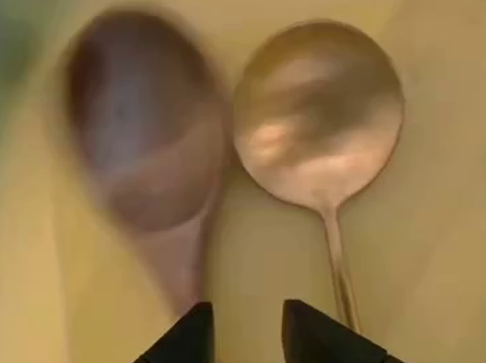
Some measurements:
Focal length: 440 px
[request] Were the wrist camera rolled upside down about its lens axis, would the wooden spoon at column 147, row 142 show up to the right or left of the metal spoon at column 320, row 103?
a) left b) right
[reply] b
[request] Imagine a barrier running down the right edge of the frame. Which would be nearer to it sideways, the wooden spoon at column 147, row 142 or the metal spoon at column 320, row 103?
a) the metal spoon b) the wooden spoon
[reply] a
